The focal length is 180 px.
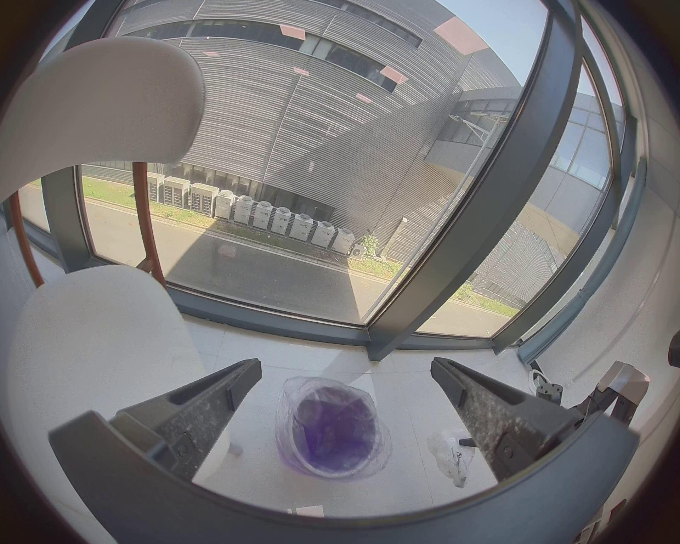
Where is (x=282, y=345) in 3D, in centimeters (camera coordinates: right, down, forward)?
(-22.2, 28.4, 67.7)

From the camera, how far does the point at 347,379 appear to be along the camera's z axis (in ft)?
2.22

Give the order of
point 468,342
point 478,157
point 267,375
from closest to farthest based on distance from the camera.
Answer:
point 478,157 → point 267,375 → point 468,342

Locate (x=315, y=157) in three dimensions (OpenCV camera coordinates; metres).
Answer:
(-0.062, -0.296, 0.422)

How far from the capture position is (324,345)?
2.479 feet

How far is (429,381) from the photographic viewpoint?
31.36 inches

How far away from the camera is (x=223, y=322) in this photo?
1.997 ft

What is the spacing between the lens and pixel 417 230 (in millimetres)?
570

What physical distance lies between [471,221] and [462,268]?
0.14m

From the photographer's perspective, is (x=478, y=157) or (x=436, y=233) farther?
(x=436, y=233)

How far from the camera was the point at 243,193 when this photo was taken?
459 mm

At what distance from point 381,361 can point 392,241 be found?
1.838 feet

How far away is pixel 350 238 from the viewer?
571 millimetres

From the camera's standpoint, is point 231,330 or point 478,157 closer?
point 478,157

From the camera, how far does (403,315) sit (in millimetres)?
646

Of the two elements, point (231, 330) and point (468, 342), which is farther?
point (468, 342)

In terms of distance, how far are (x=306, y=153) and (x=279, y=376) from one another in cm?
70.1

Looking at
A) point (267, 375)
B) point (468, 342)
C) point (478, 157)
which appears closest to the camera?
point (478, 157)

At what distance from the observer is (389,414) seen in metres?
0.61

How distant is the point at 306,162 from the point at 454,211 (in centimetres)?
46.2

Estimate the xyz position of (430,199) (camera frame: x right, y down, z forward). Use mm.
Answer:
(278, -222, 504)

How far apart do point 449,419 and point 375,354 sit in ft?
1.71

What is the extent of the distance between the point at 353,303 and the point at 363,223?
1.128 ft
